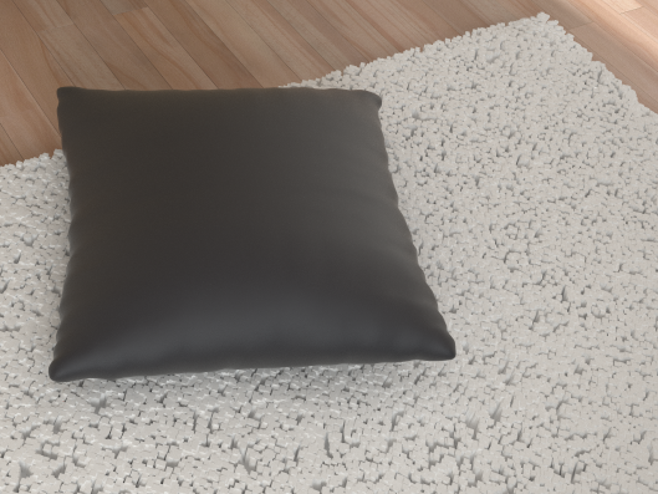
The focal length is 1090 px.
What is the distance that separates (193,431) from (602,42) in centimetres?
143

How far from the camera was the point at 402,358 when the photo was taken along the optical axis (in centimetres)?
160

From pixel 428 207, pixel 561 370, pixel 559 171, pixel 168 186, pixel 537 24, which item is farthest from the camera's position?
pixel 537 24

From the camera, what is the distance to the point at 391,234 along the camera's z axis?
1.67m

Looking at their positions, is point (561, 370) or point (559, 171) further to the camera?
point (559, 171)

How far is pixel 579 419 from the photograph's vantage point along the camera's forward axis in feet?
5.57

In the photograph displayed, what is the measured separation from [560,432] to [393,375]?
10.1 inches

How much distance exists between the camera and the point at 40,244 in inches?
68.1

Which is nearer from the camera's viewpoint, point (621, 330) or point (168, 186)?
point (168, 186)

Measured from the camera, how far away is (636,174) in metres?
2.13

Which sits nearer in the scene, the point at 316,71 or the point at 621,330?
the point at 621,330

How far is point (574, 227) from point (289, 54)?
2.24 feet

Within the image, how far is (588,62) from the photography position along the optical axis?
2381mm

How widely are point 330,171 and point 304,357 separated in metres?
0.31

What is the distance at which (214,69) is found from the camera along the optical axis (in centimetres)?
217

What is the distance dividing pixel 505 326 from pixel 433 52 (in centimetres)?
73

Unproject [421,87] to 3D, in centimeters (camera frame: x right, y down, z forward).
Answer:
(18, -32, 219)

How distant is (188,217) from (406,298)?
13.3 inches

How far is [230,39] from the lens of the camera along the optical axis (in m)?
2.25

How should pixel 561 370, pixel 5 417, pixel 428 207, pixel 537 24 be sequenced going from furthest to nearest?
pixel 537 24
pixel 428 207
pixel 561 370
pixel 5 417

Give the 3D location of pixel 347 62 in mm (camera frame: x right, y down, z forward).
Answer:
(39, -383, 2268)

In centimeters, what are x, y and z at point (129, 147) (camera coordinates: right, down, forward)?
(-32, -16, 171)

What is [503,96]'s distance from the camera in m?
2.23
